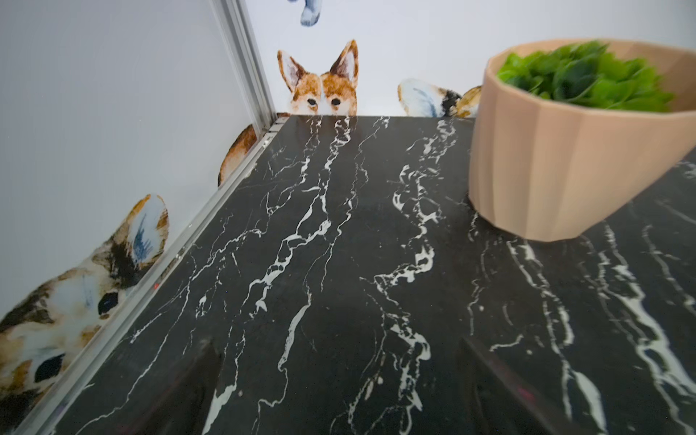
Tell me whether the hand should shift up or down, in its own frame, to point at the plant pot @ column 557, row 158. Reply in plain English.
For pointing at the plant pot @ column 557, row 158, the required vertical shift in the tool frame is up.
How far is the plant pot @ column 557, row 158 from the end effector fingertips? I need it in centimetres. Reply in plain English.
The distance from the fingertips to the plant pot @ column 557, row 158 is 17.5 cm.
